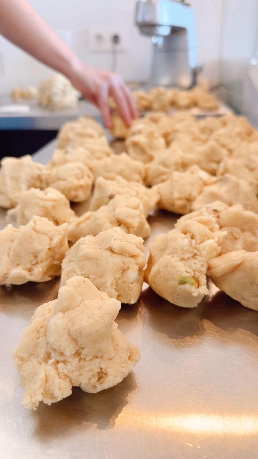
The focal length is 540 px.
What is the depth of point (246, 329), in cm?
94.8
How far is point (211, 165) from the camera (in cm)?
129.0
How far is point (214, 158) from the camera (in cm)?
128.8
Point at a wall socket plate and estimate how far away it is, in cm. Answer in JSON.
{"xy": [106, 41], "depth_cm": 231.1}
